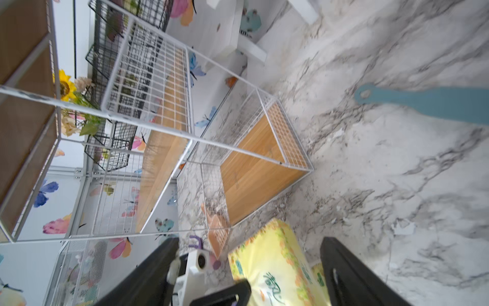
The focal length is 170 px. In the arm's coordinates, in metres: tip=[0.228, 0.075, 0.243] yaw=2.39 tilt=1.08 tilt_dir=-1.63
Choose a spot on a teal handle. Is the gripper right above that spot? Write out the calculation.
Teal handle: at (437, 103)
Spot straight below the gripper: (378, 223)
Error right in the image: about 0.087 m
Error up in the image: about 0.140 m
Image right, in the arm's axes = (cos(yaw), sin(yaw)) = (cos(2.39), sin(2.39)) = (-0.731, 0.683)
Image up, in the arm's axes = (-sin(yaw), cos(yaw)) = (-0.683, -0.731)
Move = error right * image right + error up * image up = 0.087 * (-0.731, 0.683) + 0.140 * (-0.683, -0.731) = (-0.159, -0.043) m
Target = tip + move = (0.228, 0.075) + (-0.159, -0.043) = (0.069, 0.032) m
Distance to move = sqrt((-0.159)^2 + (-0.043)^2) = 0.165 m
Lined up (within 0.02 m)? 0.165 >= 0.02, so no
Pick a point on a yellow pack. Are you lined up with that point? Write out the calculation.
Yellow pack: at (267, 260)
Spot straight below the gripper: (378, 223)
Error right in the image: about -0.073 m
Error up in the image: about -0.034 m
Image right, in the arm's axes = (cos(yaw), sin(yaw)) = (cos(2.39), sin(2.39)) = (-0.731, 0.683)
Image up, in the arm's axes = (-sin(yaw), cos(yaw)) = (-0.683, -0.731)
Move = error right * image right + error up * image up = -0.073 * (-0.731, 0.683) + (-0.034) * (-0.683, -0.731) = (0.077, -0.025) m
Target = tip + move = (0.228, 0.075) + (0.077, -0.025) = (0.305, 0.050) m
Distance to move = sqrt(0.077^2 + (-0.025)^2) = 0.081 m
Lined up (within 0.02 m)? 0.081 >= 0.02, so no
